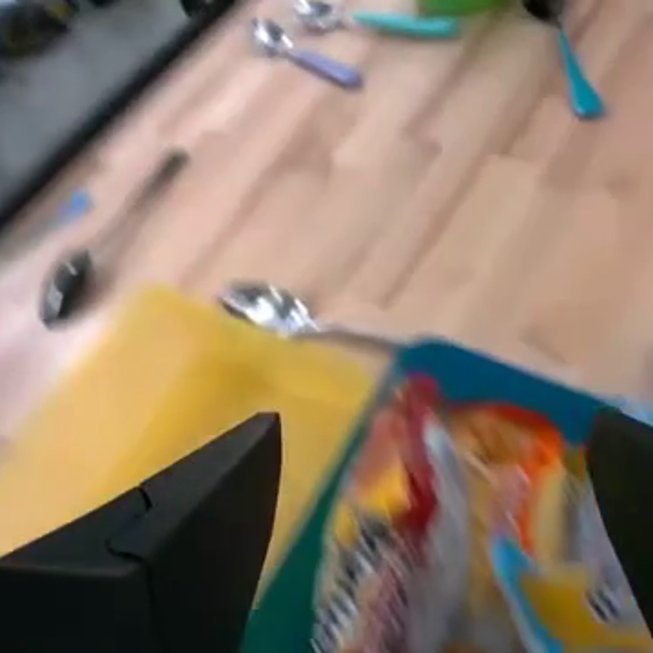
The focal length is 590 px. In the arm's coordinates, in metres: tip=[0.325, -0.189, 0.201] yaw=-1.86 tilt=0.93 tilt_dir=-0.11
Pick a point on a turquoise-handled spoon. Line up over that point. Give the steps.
Turquoise-handled spoon: pixel (586, 107)
Going straight down, the gripper lands at: (495, 580)
Offset right in the picture ≈ 0.101 m
Offset up in the picture ≈ 0.344 m
Picture right, in the arm's axes = (cos(yaw), sin(yaw)) = (cos(-1.86), sin(-1.86)) = (-0.285, -0.958)
Picture up, in the arm's axes = (-sin(yaw), cos(yaw)) = (0.958, -0.285)
Move = offset right × picture right + offset up × picture up = 0.101 × (-0.285, -0.958) + 0.344 × (0.958, -0.285) = (0.301, -0.195) m
Goal = tip + move = (0.325, -0.189) + (0.301, -0.195) = (0.626, -0.384) m
Length of the move = √(0.301² + (-0.195)²) = 0.359 m
Lined up to begin with (within 0.02 m)? 0.359 ≥ 0.02, so no
